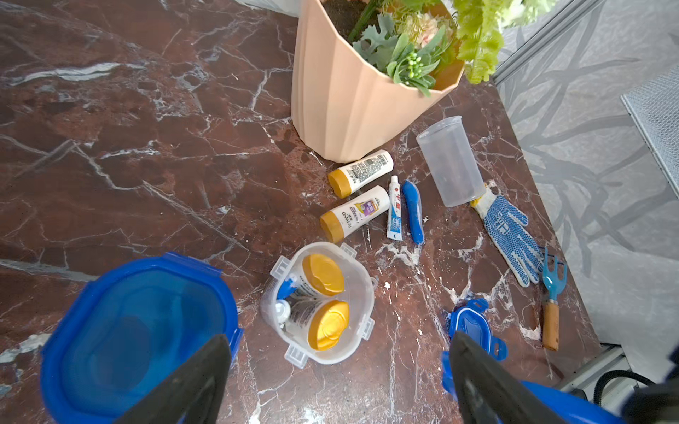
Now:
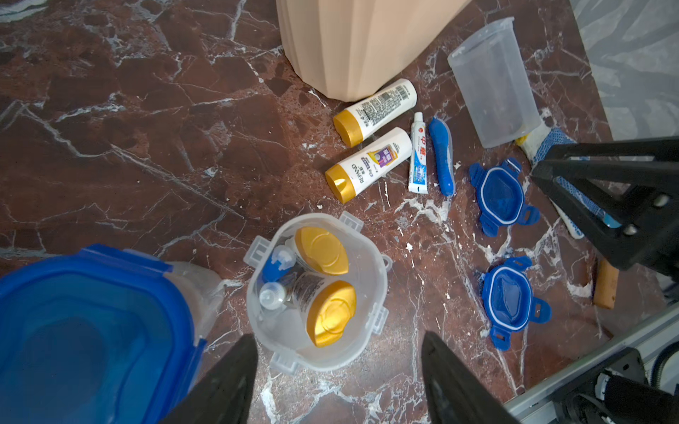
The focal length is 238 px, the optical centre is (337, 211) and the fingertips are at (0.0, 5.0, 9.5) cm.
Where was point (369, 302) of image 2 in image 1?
[359, 315]
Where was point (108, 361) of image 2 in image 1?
[173, 342]
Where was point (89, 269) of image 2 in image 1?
[169, 266]
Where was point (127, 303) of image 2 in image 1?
[193, 293]
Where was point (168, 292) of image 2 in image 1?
[223, 287]
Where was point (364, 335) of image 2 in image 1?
[355, 340]
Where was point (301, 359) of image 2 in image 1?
[309, 353]
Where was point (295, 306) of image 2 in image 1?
[295, 325]
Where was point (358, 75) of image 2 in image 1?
[350, 145]
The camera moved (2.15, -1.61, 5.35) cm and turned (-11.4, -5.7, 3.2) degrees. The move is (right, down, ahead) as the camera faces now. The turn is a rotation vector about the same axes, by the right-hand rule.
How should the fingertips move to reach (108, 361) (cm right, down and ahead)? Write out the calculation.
In image 1: (173, 342)
Lens distortion: small
With the camera's turn undone = (173, 342) rotated by (11.4, 5.7, -3.2) degrees = (222, 287)
Parallax in x = 222 - 108 = 114 px
Pixels from centre = 222 - 337 = -115 px
Depth = (focal length · move right - pixels from centre · move ahead) / parallax = (238 · 2.15 - (-115) · 5.35) / 114 = (511.7 - (-615.25)) / 114 = 1126.95 / 114 = 9.9 cm
Right of the camera ≈ -9.6 cm
Down from the camera ≈ 5.9 cm
From the fingertips = (right, down, depth) - fingertips = (-9.6, 5.9, 9.9) - (0.0, 5.0, 9.5) = (-9.6, 0.9, 0.4) cm
Would the fingertips close on that exact spot? no
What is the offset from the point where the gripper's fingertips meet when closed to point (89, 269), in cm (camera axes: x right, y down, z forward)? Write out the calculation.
In image 1: (169, 266)
Lens distortion: small
With the camera's turn undone = (169, 266) rotated by (11.4, 5.7, -3.2) degrees = (208, 224)
Parallax in x = 208 - 89 = 119 px
Pixels from centre = 208 - 337 = -129 px
Depth = (focal length · move right - pixels from centre · move ahead) / parallax = (238 · 2.15 - (-129) · 5.35) / 119 = (511.7 - (-690.15)) / 119 = 1201.85 / 119 = 10.1 cm
Right of the camera ≈ -10.6 cm
Down from the camera ≈ 2.3 cm
From the fingertips = (right, down, depth) - fingertips = (-10.6, 2.3, 10.1) - (0.0, 5.0, 9.5) = (-10.6, -2.7, 0.6) cm
Would the fingertips close on that exact spot? no
